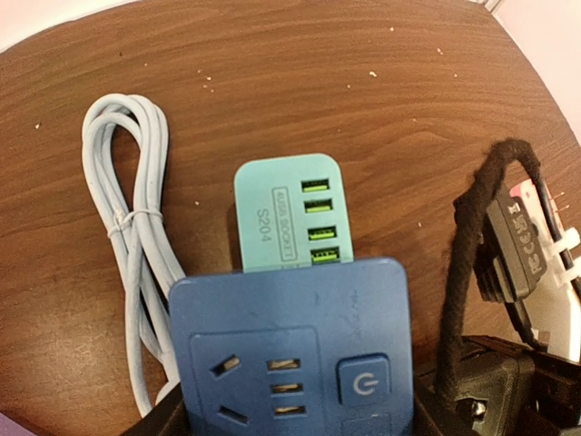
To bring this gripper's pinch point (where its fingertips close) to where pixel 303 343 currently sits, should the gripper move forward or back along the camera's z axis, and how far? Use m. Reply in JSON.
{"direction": "back", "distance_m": 0.023}

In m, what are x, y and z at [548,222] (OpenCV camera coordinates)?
(0.106, -0.002, 0.100)

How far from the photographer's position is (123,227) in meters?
0.146

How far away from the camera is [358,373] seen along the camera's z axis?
68 millimetres

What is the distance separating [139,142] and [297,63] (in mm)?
138

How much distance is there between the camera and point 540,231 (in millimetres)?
104

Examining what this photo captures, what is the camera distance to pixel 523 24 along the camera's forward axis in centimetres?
33.5

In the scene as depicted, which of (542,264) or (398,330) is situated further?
(542,264)

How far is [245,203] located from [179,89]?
0.128m

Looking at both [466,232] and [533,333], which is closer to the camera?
[466,232]

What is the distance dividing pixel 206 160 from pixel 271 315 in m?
0.143

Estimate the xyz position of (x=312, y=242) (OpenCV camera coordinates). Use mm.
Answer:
(6, 6, 133)

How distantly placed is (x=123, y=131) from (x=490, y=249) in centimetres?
22.7

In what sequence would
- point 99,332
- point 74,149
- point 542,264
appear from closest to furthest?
point 542,264
point 99,332
point 74,149

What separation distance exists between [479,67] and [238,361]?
38.1 centimetres

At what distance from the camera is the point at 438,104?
244mm

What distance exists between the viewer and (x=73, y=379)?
13.3 centimetres

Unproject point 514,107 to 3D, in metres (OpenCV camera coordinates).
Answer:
(0.251, -0.139, 0.276)

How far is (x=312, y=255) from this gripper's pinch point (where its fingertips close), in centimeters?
5.8

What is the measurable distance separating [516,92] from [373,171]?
10.40 inches

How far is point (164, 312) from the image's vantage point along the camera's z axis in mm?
143

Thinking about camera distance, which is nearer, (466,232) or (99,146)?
(466,232)

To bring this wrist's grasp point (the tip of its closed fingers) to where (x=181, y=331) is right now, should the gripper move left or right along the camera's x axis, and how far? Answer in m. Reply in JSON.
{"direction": "left", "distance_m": 0.030}

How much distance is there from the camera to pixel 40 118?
0.561 ft

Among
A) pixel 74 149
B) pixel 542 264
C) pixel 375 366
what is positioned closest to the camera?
pixel 375 366

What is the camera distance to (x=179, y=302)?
0.069m

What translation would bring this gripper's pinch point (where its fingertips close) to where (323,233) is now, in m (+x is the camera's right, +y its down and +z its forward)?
(0.010, -0.050, 0.042)
